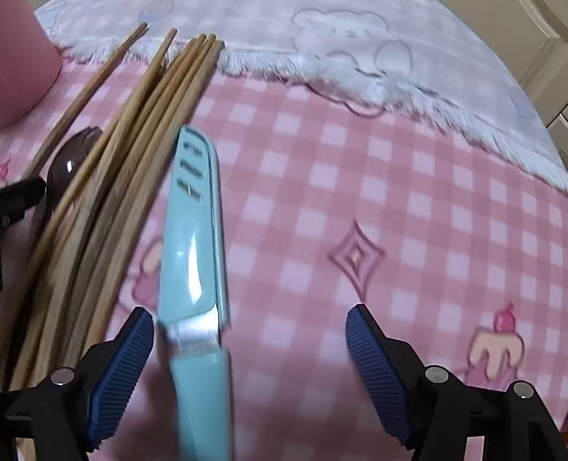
[request] Compute the depth of the spot at [474, 86] in camera coordinates.
1) 17cm
2) 36cm
3) 8cm
[reply] 1
[request] Report the depth value at the spot at [509, 255].
1) 30cm
2) 7cm
3) 14cm
[reply] 3
[request] Estimate the distance from the camera to the spot at [106, 86].
1) 4cm
2) 9cm
3) 17cm
[reply] 3
[request] Tell me the distance between the camera and the spot at [54, 361].
1) 11cm
2) 17cm
[reply] 1
